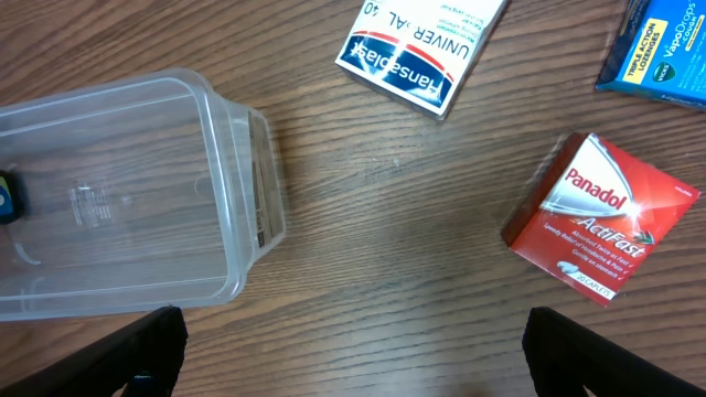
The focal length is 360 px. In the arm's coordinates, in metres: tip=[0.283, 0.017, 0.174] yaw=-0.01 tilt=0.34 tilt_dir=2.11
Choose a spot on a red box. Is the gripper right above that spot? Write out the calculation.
Red box: at (603, 207)
Where the gripper would land: (394, 210)
Offset right in the picture ≈ 0.129 m
Offset up in the picture ≈ 0.013 m
Picture right, in the arm's axes = (cos(yaw), sin(yaw)) = (cos(-0.01), sin(-0.01)) = (1.000, -0.010)
Picture up, in the arm's axes = (-sin(yaw), cos(yaw)) = (0.010, 1.000)
Move = offset right * picture right + offset up * picture up = 0.129 * (1.000, -0.010) + 0.013 * (0.010, 1.000) = (0.129, 0.012) m
New position = tip + move = (0.283, 0.017) + (0.129, 0.012) = (0.412, 0.029) m
Distance to move = sqrt(0.129^2 + 0.012^2) = 0.130 m
Lined up (within 0.02 m)? 0.130 >= 0.02, so no
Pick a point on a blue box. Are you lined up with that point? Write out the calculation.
Blue box: at (655, 62)
Where the gripper would land: (394, 210)
Offset right in the picture ≈ 0.149 m
Offset up in the picture ≈ 0.098 m
Picture right, in the arm's axes = (cos(yaw), sin(yaw)) = (cos(-0.01), sin(-0.01)) = (1.000, -0.010)
Picture up, in the arm's axes = (-sin(yaw), cos(yaw)) = (0.010, 1.000)
Move = offset right * picture right + offset up * picture up = 0.149 * (1.000, -0.010) + 0.098 * (0.010, 1.000) = (0.150, 0.097) m
New position = tip + move = (0.283, 0.017) + (0.150, 0.097) = (0.433, 0.114) m
Distance to move = sqrt(0.150^2 + 0.097^2) = 0.179 m
Lined up (within 0.02 m)? 0.179 >= 0.02, so no
